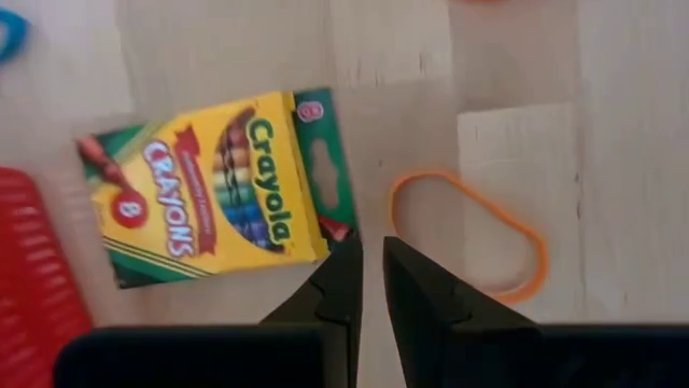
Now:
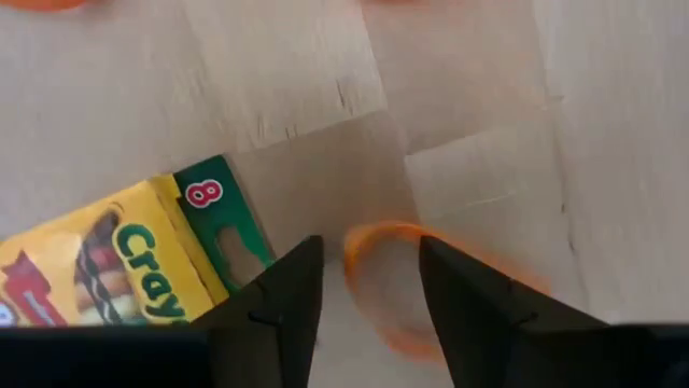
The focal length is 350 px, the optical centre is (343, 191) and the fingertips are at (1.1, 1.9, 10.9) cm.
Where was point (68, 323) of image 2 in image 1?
[205, 180]
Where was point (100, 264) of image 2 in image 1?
[234, 142]
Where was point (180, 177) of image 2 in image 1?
[297, 96]
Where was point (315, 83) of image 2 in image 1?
[404, 49]
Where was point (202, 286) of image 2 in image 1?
[296, 173]
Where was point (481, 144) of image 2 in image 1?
[519, 116]
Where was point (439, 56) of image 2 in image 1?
[501, 44]
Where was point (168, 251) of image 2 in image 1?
[279, 143]
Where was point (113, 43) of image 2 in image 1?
out of view
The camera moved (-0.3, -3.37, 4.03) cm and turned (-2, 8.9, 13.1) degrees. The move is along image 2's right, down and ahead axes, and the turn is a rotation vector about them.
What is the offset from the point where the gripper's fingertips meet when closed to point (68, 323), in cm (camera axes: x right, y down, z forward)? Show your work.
In image 1: (205, 180)
Lens distortion: small
Without the rotation = (205, 180) rotated by (2, -8.9, -13.1) degrees = (138, 207)
Parallax in y = 207 − 323 = -116 px
Pixels from centre = 207 − 191 = 16 px
Depth = (focal length × move down − pixels from centre × move ahead) / parallax = (350 × (-3.37) − 16 × 4.03) / (-116) = (-1179.5 − 64.48) / (-116) = -1243.98 / (-116) = 10.7 cm
Right of the camera = (x − centre x) × depth / focal length = (68 − 343) × 10.7 / 350 = -8.4 cm
Down from the camera = (y − centre y) × depth / focal length = (323 − 191) × 10.7 / 350 = 4.0 cm
Offset = (right, down, depth) − fingertips = (-8.4, 4.0, 10.7) − (1.1, 1.9, 10.9) = (-9.5, 2.1, -0.2) cm
Between the fingers? no
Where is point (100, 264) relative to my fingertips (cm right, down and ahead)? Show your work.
In image 1: (234, 142)
Lens distortion: small
Without the rotation = (234, 142) rotated by (2, -8.9, -13.1) degrees = (160, 160)
Parallax in y = 160 − 264 = -104 px
Pixels from centre = 160 − 191 = -31 px
Depth = (focal length × move down − pixels from centre × move ahead) / parallax = (350 × (-3.37) − (-31) × 4.03) / (-104) = (-1179.5 − (-124.93)) / (-104) = -1054.57 / (-104) = 10.1 cm
Right of the camera = (x − centre x) × depth / focal length = (100 − 343) × 10.1 / 350 = -7.0 cm
Down from the camera = (y − centre y) × depth / focal length = (264 − 191) × 10.1 / 350 = 2.1 cm
Offset = (right, down, depth) − fingertips = (-7.0, 2.1, 10.1) − (1.1, 1.9, 10.9) = (-8.1, 0.2, -0.8) cm
Between the fingers? no
